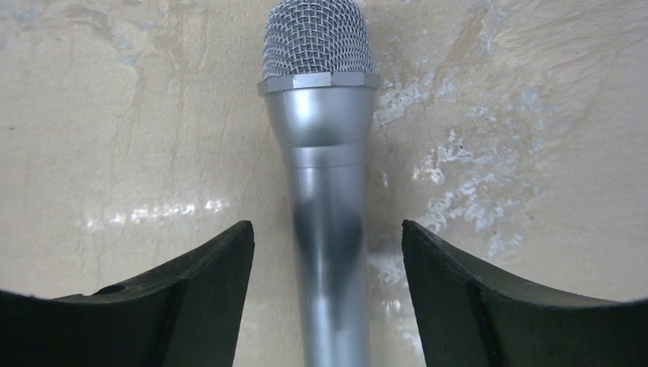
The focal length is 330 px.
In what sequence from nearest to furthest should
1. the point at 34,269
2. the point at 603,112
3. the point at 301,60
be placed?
the point at 301,60
the point at 603,112
the point at 34,269

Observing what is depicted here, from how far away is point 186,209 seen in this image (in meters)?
0.175

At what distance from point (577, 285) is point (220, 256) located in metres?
0.178

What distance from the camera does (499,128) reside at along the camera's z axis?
6.34 inches

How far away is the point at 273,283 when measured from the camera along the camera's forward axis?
17.8 centimetres

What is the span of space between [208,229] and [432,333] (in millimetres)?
122

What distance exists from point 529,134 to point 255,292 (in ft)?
0.529

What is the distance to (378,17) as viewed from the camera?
0.157 meters

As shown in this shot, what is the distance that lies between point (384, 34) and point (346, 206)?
0.284ft

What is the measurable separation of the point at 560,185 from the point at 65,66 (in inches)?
10.12

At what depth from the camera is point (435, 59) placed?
0.519 ft

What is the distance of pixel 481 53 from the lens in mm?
157

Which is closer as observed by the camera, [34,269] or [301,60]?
[301,60]

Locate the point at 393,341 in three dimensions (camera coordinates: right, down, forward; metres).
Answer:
(0.035, 0.083, 0.179)

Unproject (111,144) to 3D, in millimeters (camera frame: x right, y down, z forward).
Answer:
(-114, -23, 172)

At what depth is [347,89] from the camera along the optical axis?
12.0 cm

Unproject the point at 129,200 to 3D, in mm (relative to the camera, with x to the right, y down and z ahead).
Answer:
(-107, 7, 176)

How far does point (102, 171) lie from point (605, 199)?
258 millimetres

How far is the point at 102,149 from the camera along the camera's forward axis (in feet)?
0.566

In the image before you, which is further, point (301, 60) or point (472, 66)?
point (472, 66)

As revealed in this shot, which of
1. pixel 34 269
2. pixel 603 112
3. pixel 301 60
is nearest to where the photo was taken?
pixel 301 60

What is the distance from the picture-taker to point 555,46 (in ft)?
0.507

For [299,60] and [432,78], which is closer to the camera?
[299,60]
